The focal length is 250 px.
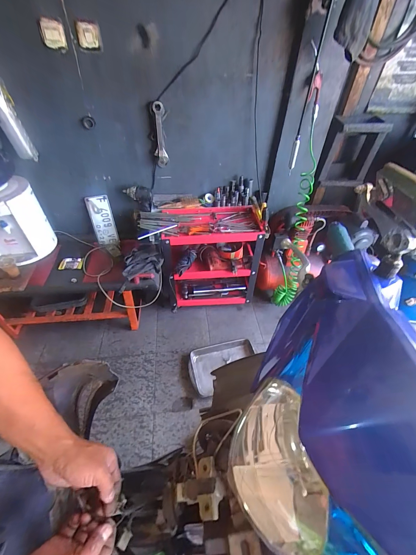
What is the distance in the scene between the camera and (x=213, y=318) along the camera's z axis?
147.2 cm

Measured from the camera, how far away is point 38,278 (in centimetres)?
114.6

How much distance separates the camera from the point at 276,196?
4.355ft

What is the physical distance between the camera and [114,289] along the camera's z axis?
1.160 metres

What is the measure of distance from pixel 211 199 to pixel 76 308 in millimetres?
924

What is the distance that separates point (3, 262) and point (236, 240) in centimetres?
102.7

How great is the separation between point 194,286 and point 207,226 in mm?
472

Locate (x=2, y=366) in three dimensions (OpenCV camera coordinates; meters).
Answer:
(-0.277, 0.120, 0.334)

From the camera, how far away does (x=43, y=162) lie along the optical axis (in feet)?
4.017

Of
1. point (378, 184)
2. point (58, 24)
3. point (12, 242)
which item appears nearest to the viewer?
point (378, 184)

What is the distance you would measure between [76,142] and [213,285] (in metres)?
1.013

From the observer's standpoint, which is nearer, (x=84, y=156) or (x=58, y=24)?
(x=58, y=24)

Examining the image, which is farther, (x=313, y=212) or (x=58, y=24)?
(x=313, y=212)

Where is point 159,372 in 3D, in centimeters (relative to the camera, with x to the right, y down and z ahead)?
(-24.6, 47.7, 124.9)

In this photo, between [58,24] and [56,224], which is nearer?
[58,24]

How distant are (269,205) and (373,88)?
681mm

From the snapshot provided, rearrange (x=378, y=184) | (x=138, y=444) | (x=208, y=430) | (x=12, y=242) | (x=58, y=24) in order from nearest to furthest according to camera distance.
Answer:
(x=378, y=184), (x=208, y=430), (x=58, y=24), (x=138, y=444), (x=12, y=242)

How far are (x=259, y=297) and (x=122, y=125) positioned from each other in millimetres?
1228

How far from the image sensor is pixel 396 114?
1207 mm

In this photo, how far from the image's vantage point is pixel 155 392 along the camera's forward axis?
117.4cm

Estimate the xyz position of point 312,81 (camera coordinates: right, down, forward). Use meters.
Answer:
(0.395, -0.739, 0.935)

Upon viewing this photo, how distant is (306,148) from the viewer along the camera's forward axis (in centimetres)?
112.2

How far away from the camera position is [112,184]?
1.267 metres
